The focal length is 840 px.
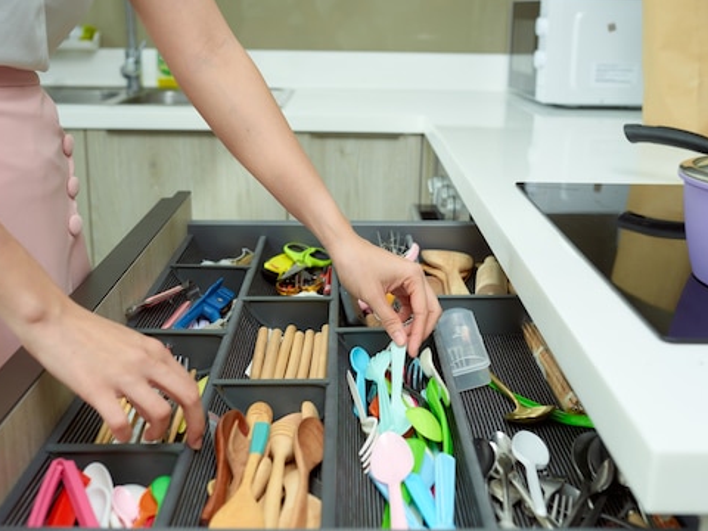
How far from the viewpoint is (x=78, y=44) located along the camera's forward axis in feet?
8.17

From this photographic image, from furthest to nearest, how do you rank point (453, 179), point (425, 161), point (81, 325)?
point (425, 161) > point (453, 179) > point (81, 325)

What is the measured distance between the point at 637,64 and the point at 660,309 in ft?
5.22

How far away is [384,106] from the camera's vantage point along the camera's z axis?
2.15 meters

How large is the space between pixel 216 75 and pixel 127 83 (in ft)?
5.69

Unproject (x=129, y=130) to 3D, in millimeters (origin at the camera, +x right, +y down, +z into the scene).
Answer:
(-547, -328, 2032)

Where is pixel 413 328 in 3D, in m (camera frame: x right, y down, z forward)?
(0.06, 0.06, 0.81)

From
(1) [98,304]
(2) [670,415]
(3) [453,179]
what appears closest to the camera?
(2) [670,415]

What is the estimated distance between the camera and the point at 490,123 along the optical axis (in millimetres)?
1842

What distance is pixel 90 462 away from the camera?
26.5 inches

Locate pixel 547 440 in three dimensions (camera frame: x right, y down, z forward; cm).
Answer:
(18, 17, 79)

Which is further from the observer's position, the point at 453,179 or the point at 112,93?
the point at 112,93

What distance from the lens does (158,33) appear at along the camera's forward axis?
37.2 inches

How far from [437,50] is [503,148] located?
3.89ft

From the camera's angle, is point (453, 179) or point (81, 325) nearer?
point (81, 325)

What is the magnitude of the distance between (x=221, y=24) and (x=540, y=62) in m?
1.34

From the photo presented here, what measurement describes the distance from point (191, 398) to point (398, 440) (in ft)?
0.64

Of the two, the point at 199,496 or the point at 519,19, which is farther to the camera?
the point at 519,19

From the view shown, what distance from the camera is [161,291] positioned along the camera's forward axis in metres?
1.07

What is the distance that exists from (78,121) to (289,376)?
4.50 feet

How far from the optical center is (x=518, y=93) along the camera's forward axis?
8.01 feet

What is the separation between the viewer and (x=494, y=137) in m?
1.61

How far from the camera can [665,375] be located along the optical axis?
1.76 ft
